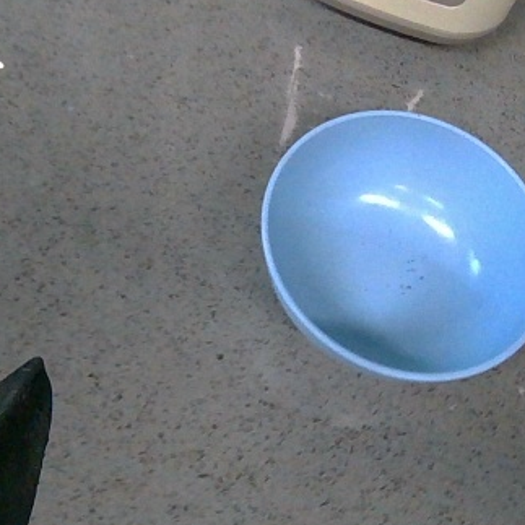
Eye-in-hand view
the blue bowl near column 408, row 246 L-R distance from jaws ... right: 7.3 cm
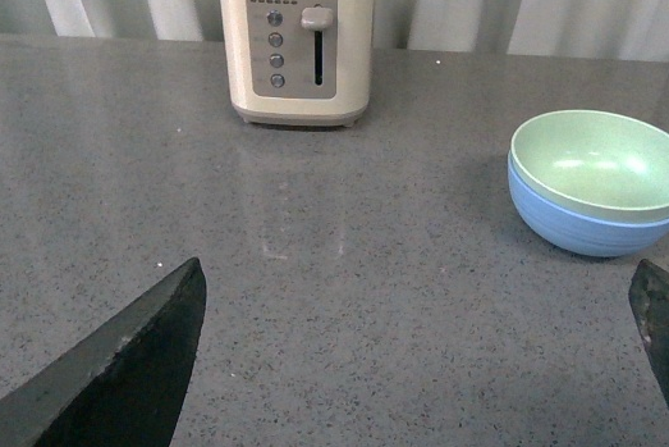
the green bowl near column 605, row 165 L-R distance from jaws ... right: 20.3 cm
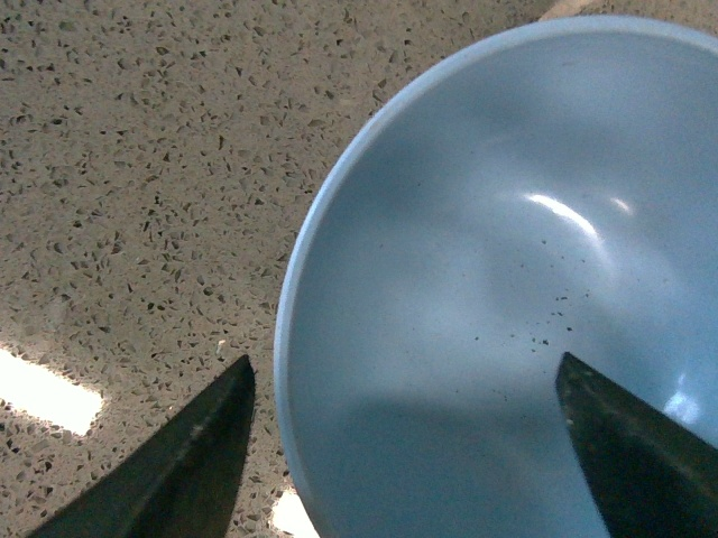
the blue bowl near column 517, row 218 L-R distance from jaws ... right: 3.9 cm
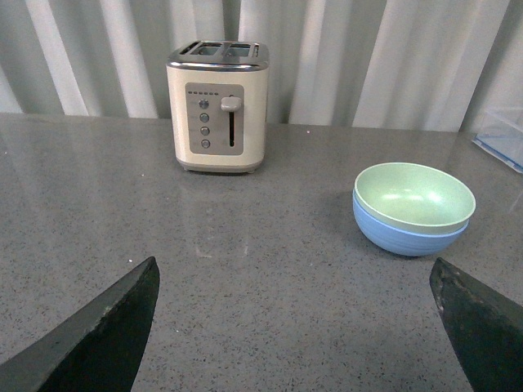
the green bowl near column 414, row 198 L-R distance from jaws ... right: 20.3 cm
